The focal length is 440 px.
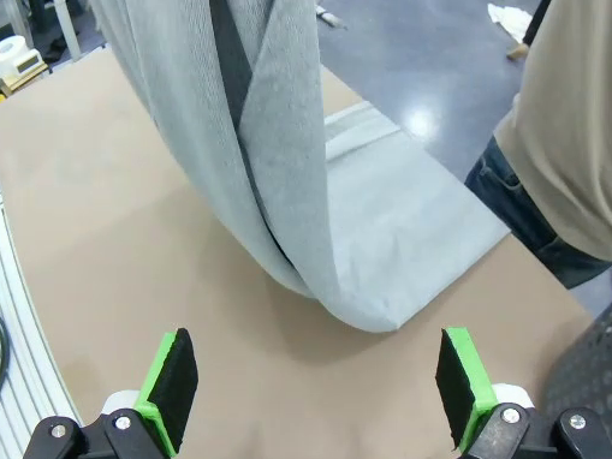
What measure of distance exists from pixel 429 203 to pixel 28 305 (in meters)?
0.664

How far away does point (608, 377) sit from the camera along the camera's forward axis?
0.947 feet

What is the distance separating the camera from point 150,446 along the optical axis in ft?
0.274

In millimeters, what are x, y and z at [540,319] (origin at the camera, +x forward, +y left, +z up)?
(498, -300, -117)

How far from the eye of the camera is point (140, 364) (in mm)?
456

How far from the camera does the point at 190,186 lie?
0.591 meters

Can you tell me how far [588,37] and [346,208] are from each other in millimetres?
382

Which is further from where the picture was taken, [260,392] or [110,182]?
[110,182]

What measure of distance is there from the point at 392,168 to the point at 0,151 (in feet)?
2.156

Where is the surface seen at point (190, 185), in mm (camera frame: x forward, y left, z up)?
(591, 160, 60)

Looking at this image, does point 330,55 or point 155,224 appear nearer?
point 155,224

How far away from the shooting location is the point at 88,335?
46.9 cm

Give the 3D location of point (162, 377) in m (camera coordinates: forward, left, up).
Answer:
(0.113, 0.040, -0.042)

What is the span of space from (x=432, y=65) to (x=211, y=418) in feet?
7.288

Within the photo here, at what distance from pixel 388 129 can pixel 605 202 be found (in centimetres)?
34.8

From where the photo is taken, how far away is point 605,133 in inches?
17.84

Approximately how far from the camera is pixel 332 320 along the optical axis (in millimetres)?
496

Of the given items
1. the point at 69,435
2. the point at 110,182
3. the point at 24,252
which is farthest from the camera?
the point at 110,182

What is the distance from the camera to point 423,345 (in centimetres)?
48.1

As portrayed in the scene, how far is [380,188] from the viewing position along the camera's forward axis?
0.601 m

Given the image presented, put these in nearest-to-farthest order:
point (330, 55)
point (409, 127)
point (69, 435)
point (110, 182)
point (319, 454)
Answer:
1. point (69, 435)
2. point (319, 454)
3. point (110, 182)
4. point (409, 127)
5. point (330, 55)

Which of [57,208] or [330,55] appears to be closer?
[57,208]

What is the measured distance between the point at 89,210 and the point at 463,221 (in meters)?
0.521
